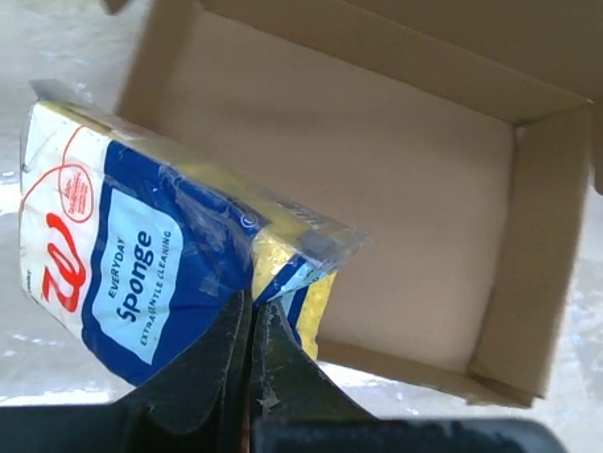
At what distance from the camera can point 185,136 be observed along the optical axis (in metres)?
0.313

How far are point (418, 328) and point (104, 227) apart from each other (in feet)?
0.782

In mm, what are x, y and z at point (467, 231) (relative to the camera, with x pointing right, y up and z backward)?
(113, -4, -355)

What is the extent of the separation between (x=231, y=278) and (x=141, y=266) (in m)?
0.032

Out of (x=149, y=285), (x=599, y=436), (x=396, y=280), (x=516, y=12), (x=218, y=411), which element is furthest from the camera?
(x=599, y=436)

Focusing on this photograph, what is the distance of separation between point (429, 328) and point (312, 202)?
0.373 feet

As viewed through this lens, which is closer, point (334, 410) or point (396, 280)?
point (334, 410)

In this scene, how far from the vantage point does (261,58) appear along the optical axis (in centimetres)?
32.8

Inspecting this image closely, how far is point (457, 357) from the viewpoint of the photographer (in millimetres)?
345

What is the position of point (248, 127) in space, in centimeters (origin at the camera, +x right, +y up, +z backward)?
(-3.3, 6.2, -32.3)

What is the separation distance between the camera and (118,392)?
0.976ft

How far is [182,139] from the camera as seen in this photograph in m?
0.312

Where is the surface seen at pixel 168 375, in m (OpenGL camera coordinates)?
(-0.023, -0.025, -0.087)

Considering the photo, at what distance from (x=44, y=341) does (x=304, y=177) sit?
0.183 metres

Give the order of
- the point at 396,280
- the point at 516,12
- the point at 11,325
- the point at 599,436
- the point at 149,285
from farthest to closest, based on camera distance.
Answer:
1. the point at 599,436
2. the point at 396,280
3. the point at 11,325
4. the point at 516,12
5. the point at 149,285

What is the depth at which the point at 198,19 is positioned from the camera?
12.56 inches

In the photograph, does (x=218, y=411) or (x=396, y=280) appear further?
(x=396, y=280)

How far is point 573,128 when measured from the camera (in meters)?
0.322

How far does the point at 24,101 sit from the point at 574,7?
0.290m

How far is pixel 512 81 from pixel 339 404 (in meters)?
0.286

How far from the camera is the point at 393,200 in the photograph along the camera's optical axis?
34.4cm

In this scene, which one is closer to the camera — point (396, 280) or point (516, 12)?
point (516, 12)

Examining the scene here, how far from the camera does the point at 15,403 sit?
285mm
